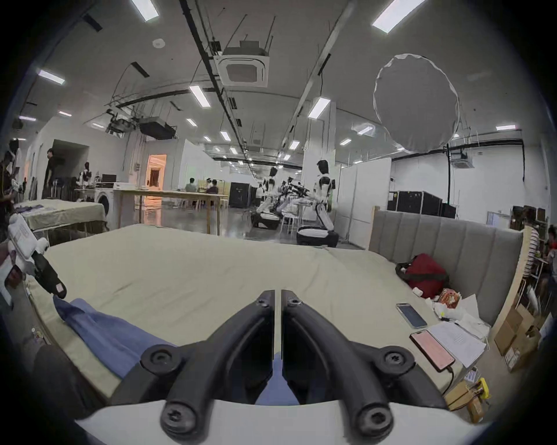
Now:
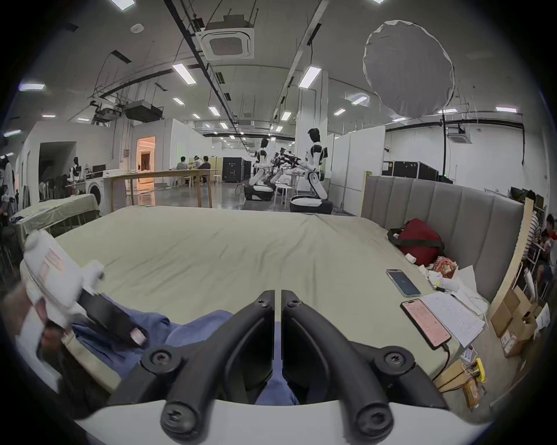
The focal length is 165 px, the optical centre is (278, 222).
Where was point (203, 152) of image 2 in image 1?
[211, 175]
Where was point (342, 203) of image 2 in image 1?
[347, 234]
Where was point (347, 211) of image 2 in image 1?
[352, 242]
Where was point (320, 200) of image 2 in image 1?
[327, 231]
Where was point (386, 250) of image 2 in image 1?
[394, 284]
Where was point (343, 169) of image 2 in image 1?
[349, 200]
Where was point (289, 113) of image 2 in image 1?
[297, 142]
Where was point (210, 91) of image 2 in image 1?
[222, 115]
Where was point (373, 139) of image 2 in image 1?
[379, 171]
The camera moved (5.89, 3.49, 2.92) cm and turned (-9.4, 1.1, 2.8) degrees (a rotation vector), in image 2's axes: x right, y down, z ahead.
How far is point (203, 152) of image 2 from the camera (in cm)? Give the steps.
Match in image 1: (211, 175)
Lens distortion: too large to triangulate
Depth by eye ≈ 701.8 cm
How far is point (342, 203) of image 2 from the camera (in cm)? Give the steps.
Match in image 1: (347, 234)
Lens distortion: small
With the camera's turn undone = (347, 234) rotated by (9.4, -1.1, -2.8) degrees = (343, 204)
Shift in x = 343 - 342 = 1 px, too small to triangulate
Depth by eye ≈ 347.2 cm
